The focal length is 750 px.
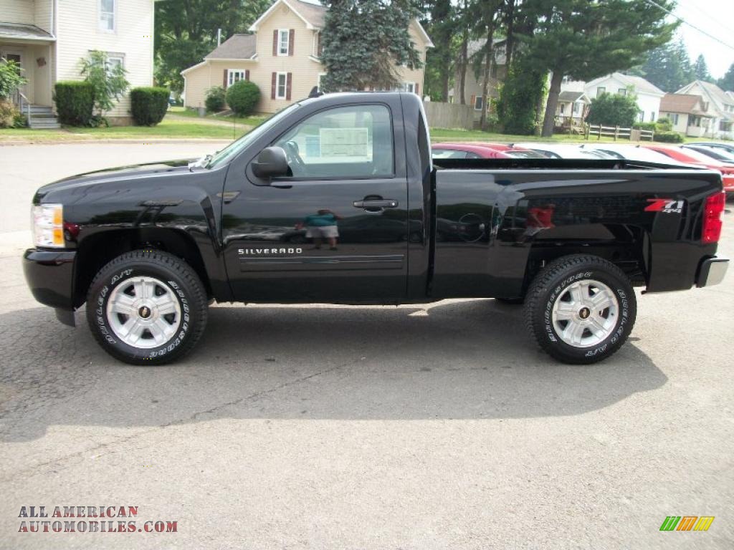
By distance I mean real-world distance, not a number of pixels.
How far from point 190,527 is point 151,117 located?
36.2 meters

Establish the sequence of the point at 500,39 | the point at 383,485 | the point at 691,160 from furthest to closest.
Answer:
1. the point at 500,39
2. the point at 691,160
3. the point at 383,485

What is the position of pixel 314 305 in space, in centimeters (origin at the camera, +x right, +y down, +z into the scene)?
(-52, 30, 739)

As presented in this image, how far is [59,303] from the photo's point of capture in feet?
17.9

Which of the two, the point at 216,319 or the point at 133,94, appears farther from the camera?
the point at 133,94

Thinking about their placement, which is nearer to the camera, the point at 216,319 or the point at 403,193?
the point at 403,193

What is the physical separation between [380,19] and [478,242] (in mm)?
39831

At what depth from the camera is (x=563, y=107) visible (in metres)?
76.1

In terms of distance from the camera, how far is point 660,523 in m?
3.60

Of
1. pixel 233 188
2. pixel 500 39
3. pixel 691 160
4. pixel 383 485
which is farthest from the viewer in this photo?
pixel 500 39

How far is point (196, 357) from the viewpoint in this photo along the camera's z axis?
575cm

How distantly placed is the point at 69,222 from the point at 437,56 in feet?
195

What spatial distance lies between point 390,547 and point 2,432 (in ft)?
8.00

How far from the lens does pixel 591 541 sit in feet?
11.2

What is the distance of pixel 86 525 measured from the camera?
345 cm

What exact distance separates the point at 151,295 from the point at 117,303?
9.8 inches

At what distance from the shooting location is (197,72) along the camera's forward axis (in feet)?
191

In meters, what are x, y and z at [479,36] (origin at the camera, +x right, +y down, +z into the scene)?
(8.50, -18.00, 56.78)

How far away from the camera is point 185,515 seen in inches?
138

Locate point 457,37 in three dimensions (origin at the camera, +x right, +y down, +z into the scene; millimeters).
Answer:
(7861, -20601, 65375)

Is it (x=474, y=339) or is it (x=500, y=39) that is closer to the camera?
(x=474, y=339)

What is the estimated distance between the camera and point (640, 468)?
413cm

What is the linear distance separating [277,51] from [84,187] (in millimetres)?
48772
